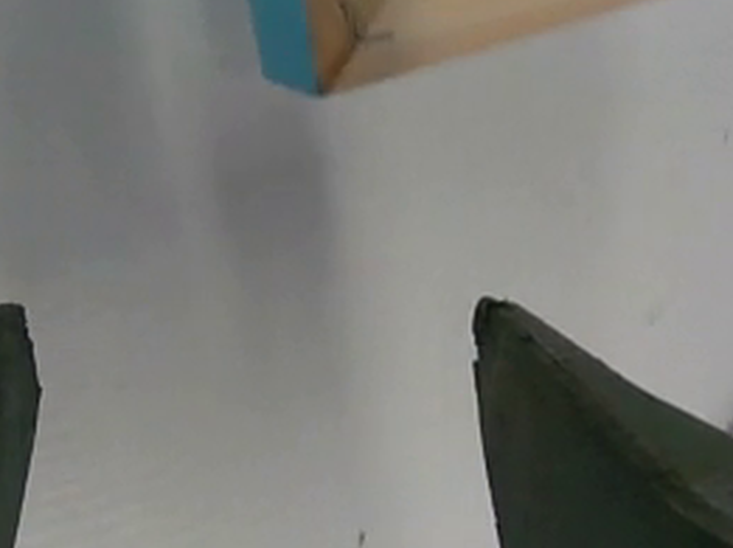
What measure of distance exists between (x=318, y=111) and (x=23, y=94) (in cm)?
5.5

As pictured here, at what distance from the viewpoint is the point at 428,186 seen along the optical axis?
0.723ft

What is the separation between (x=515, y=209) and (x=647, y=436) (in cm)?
13.0

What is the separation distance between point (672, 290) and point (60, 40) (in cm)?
14.7

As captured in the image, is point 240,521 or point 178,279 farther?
point 240,521

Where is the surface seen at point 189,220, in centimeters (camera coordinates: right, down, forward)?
(-3.3, -1.0, 20.3)

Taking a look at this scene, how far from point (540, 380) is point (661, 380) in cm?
15.0

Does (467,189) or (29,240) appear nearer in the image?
(29,240)

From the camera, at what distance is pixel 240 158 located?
202 mm

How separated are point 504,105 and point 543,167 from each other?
17 mm

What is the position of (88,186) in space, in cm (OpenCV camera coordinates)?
(-5.0, -1.6, 19.3)

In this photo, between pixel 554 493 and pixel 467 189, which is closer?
pixel 554 493

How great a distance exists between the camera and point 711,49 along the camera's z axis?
23.5 cm

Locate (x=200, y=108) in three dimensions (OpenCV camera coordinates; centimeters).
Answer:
(-3.0, -3.0, 19.6)

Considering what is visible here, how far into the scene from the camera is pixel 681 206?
24.7 centimetres

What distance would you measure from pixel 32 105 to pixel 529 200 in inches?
4.07

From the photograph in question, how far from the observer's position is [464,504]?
9.91 inches

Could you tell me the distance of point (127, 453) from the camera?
21.5 centimetres

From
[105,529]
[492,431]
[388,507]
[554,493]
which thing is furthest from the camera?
[388,507]

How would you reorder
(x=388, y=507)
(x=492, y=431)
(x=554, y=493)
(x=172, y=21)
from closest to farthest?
(x=554, y=493), (x=492, y=431), (x=172, y=21), (x=388, y=507)

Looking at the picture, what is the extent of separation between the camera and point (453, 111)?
0.217 meters

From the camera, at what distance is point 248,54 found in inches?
7.73

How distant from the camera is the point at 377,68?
0.155 m
